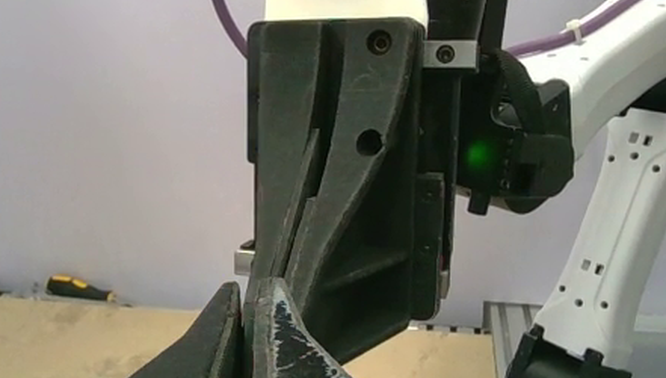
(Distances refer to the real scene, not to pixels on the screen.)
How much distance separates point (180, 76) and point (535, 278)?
1.707 feet

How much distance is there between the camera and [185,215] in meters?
0.885

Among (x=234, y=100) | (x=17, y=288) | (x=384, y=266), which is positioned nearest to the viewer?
(x=384, y=266)

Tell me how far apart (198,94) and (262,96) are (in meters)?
0.636

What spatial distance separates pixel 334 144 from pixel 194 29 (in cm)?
64.5

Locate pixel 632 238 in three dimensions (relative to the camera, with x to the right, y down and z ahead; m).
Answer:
(0.223, 0.037, 0.502)

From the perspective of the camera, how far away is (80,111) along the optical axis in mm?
854

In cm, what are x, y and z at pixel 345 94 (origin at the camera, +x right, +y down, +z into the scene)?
(0.3, -2.9, 19.9)

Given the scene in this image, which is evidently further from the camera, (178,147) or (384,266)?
(178,147)

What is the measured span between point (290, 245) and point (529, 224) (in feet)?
2.264

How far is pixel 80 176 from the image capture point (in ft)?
2.926

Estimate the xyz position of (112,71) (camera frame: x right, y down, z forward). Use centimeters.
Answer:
(-28.8, -15.2, 82.5)

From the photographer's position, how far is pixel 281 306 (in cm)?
12.5

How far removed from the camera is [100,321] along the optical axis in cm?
84.9

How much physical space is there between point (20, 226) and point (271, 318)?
943 millimetres

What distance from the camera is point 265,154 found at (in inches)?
7.74

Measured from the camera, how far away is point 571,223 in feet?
2.658

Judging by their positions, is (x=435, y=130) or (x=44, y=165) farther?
(x=44, y=165)

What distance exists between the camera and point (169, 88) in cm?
82.1

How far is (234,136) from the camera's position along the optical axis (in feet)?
2.725

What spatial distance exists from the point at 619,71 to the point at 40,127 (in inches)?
29.38

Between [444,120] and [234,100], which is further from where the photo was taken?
[234,100]

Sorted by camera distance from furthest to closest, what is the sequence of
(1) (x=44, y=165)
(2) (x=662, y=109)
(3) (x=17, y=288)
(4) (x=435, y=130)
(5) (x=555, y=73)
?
(3) (x=17, y=288), (1) (x=44, y=165), (2) (x=662, y=109), (5) (x=555, y=73), (4) (x=435, y=130)
